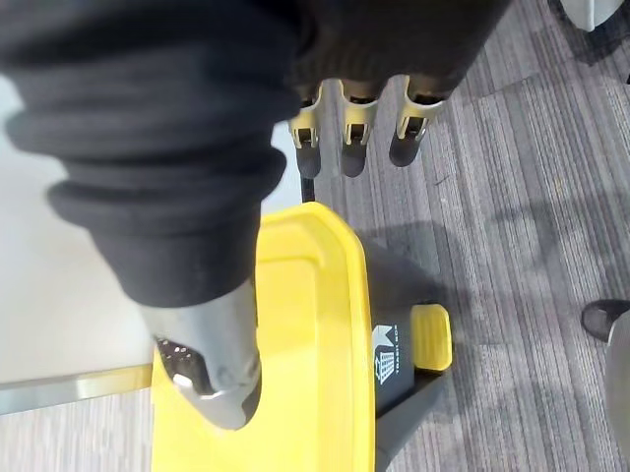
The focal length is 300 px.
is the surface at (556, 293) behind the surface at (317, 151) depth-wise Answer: Yes.
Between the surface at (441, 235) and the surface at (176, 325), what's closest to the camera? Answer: The surface at (176, 325).
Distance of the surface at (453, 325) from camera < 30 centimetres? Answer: No.
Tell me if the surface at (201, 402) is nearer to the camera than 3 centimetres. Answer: No.
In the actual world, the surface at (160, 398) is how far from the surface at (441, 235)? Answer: 59.5 centimetres.
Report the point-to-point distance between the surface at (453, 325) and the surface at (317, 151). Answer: 56.4 centimetres.
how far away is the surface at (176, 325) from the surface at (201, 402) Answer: 2.6 centimetres.
